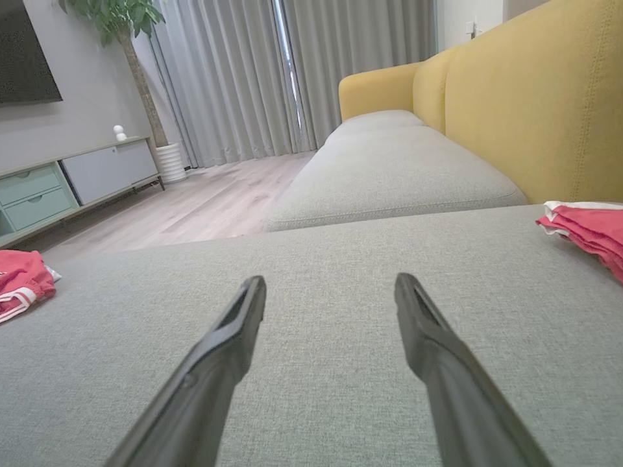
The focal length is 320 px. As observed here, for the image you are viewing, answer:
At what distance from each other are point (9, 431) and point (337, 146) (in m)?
1.186

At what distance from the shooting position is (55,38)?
8.495 ft

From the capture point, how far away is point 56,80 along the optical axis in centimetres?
256.2

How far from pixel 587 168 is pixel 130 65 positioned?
368.1 cm

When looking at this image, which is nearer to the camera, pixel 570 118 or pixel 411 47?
pixel 570 118

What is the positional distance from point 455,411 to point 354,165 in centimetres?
86.0

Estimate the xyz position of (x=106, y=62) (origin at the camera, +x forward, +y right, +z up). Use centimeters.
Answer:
(308.2, -188.5, 157.4)

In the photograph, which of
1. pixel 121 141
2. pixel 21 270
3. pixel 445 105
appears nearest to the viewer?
pixel 21 270

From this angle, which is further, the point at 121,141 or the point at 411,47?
the point at 411,47

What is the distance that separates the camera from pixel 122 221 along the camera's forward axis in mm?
2354

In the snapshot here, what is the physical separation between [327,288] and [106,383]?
7.95 inches

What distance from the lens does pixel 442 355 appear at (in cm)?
7.2

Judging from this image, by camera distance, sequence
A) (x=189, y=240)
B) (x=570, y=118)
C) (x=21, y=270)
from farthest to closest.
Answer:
(x=189, y=240), (x=570, y=118), (x=21, y=270)

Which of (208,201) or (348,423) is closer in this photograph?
(348,423)

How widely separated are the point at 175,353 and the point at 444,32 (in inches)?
131.36

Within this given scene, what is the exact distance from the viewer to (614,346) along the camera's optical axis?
0.193 meters

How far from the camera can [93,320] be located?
34.3cm

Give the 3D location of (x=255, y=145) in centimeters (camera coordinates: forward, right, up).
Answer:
(395.8, -66.9, 104.9)

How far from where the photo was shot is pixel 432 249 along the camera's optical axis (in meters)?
0.348

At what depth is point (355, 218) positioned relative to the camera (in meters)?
0.650

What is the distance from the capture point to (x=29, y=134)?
2319 mm

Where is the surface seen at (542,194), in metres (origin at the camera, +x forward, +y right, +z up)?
(0.601, 0.449, 0.076)

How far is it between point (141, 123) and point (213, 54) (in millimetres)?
1087
